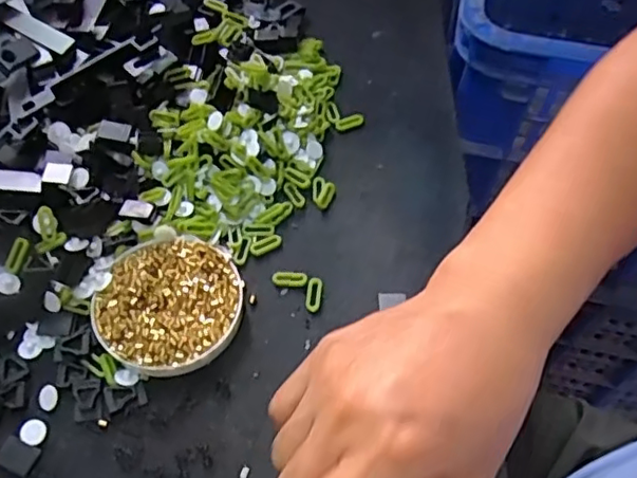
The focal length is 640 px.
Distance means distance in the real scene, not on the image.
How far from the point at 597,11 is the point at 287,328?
24.21 inches

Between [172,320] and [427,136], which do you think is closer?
[172,320]

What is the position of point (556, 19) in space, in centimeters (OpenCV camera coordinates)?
(28.2, -26.1, 77.0)

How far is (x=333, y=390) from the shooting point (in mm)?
226

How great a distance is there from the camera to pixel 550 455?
40.5 centimetres

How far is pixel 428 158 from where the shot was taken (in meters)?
0.400

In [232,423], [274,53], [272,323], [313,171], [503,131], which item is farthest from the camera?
[503,131]

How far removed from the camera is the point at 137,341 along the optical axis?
0.312 metres

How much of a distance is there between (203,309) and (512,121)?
11.13 inches

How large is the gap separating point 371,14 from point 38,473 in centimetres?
38.4

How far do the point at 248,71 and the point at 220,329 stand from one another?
0.553 ft

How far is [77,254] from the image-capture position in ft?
1.095

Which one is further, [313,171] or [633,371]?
[633,371]

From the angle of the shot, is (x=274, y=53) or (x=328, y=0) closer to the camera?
(x=274, y=53)

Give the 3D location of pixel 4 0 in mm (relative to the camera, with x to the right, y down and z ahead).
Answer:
(-201, -153, 402)

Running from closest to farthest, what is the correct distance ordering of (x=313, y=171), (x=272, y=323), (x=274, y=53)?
(x=272, y=323)
(x=313, y=171)
(x=274, y=53)

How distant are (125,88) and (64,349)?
0.166 metres

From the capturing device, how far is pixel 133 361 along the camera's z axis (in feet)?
1.013

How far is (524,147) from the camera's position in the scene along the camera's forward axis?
0.498 meters

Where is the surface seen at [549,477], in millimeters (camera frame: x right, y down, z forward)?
(140, 145, 393)

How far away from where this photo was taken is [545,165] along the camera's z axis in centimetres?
25.9

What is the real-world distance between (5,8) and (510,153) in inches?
14.75

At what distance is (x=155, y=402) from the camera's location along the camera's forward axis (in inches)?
12.11
